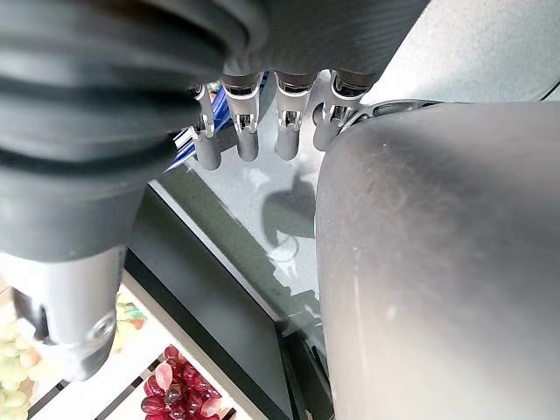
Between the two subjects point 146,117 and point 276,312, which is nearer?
point 146,117

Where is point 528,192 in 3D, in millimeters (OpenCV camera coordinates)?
(69, -8, 73)

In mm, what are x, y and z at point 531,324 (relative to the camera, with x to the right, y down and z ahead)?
(55, 20, 57)

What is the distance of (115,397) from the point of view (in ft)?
1.348

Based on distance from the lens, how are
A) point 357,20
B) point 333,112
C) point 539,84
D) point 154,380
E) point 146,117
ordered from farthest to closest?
point 539,84 → point 154,380 → point 333,112 → point 357,20 → point 146,117

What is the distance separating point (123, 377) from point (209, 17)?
0.493 metres

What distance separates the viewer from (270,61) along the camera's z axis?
7.5cm

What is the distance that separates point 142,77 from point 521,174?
98 millimetres

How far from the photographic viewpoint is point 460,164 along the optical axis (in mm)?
90

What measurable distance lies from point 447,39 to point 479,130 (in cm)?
61.4

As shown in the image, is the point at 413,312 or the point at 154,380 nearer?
the point at 413,312

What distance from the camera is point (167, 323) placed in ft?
1.099

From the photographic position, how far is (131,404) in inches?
16.38

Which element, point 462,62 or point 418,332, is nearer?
point 418,332

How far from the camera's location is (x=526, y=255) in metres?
0.066

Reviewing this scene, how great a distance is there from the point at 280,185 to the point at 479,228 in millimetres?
632

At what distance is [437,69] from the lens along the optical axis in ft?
1.854

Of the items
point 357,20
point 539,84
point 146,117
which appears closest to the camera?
point 146,117

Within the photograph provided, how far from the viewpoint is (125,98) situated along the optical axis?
0.142 feet

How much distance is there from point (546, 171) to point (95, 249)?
113 mm

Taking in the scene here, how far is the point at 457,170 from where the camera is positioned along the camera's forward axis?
90 mm

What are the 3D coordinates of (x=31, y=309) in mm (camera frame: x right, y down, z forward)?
(-45, 16, 53)

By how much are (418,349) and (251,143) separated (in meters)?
0.135
